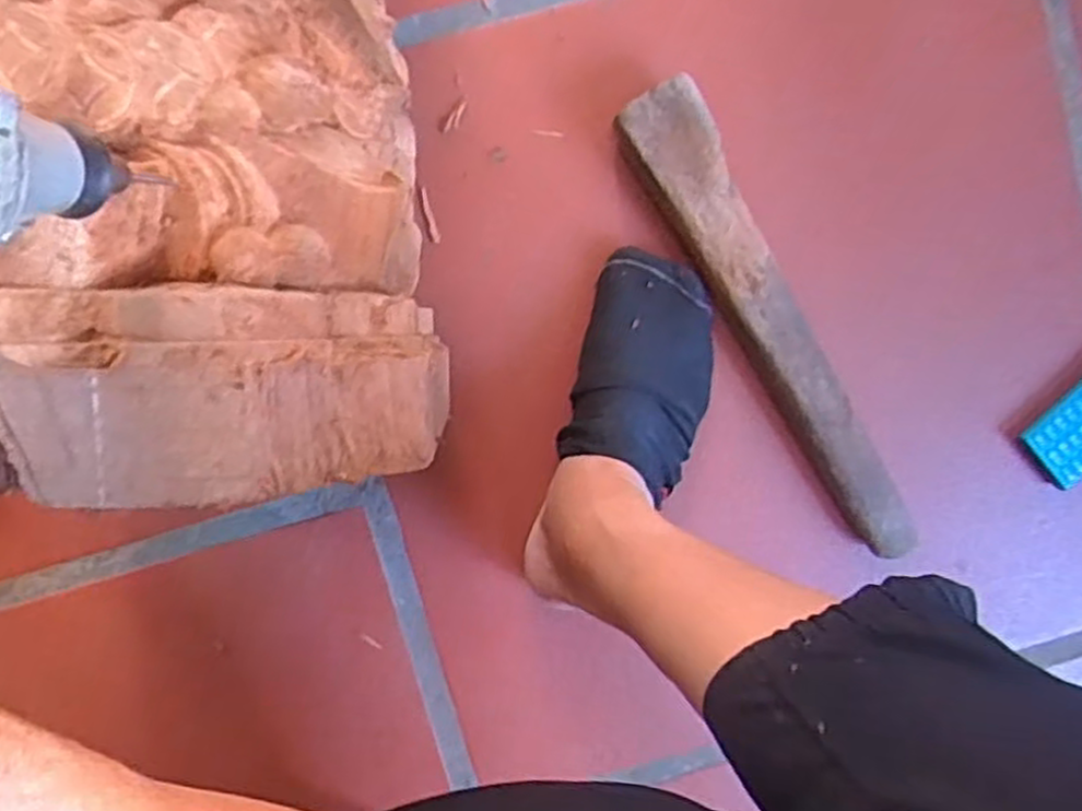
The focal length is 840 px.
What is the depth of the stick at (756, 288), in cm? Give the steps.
Endpoints: (647, 90), (878, 556)
True size ≈ 33.0 cm
Size in pixels = √((878 − 647)² + (556 − 90)²) = 520 px
Distance from the camera = focal length × true size / size in pixels = 840 × 33.0 / 520 = 53.3 cm
